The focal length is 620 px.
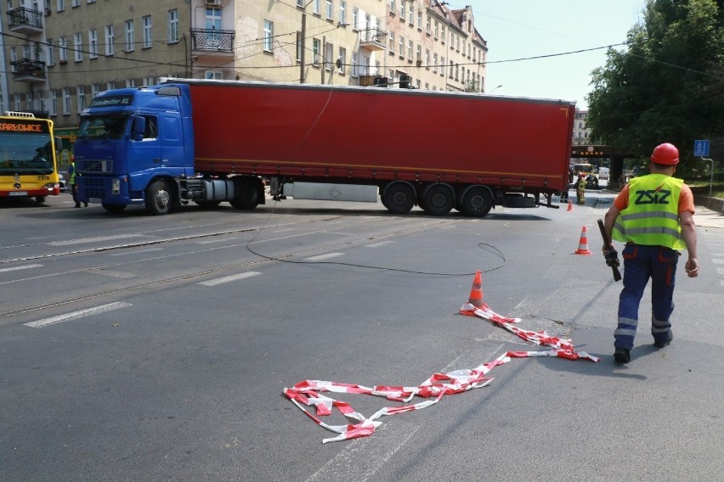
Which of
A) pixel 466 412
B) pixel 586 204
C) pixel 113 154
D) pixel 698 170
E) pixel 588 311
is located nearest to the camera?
pixel 466 412

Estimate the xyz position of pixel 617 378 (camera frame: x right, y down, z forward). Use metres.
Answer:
(1.94, 1.04, 4.71)

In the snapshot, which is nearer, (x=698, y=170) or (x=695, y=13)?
(x=695, y=13)

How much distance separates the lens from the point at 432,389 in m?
4.32

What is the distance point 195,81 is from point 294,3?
19825 millimetres

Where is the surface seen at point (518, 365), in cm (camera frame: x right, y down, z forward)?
(126, 100, 497)

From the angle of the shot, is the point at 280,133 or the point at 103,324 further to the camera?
the point at 280,133

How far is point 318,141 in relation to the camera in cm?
1995

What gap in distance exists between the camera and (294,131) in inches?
782

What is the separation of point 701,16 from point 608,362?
35.4 metres

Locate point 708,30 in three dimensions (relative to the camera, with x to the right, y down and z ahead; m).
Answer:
(19.00, -11.58, 34.03)

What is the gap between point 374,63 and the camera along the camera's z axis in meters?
48.6

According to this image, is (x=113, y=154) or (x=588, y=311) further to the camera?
(x=113, y=154)

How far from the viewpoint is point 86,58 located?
38844 mm

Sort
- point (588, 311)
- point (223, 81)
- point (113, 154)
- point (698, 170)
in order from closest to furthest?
point (588, 311) < point (113, 154) < point (223, 81) < point (698, 170)

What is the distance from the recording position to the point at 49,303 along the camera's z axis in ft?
22.1

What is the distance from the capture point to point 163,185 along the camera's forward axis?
1788cm

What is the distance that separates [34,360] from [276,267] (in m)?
4.78

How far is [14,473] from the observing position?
10.1ft

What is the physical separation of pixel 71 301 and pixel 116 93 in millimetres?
11853

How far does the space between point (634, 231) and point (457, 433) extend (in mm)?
2666

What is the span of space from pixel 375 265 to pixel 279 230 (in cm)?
519

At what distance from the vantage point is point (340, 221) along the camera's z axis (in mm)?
17406
